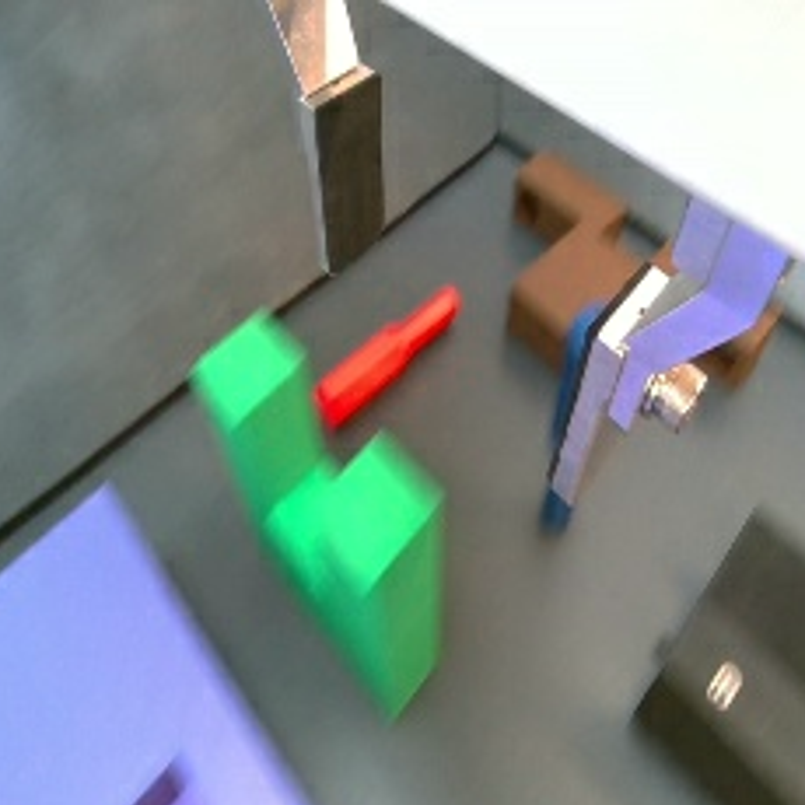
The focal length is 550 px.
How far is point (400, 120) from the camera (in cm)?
40.2
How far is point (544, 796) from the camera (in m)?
0.226
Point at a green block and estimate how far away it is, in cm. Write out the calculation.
Pixel: (253, 386)
Edges: (219, 436), (308, 395)
Apparent size = √((308 − 219)² + (436 − 395)²) = 98 px
Real size ≈ 3.6 cm
Distance = focal length × real size / apparent size = 550 × 3.6 / 98 = 20.2 cm
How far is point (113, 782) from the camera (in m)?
0.182
